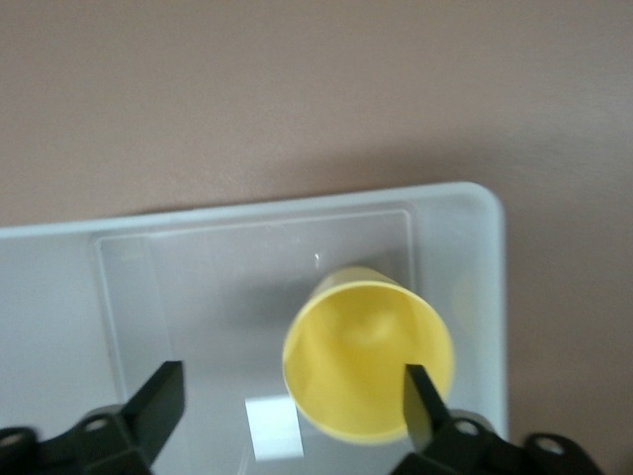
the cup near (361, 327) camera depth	25.6 centimetres
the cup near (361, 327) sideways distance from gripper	3.8 centimetres right
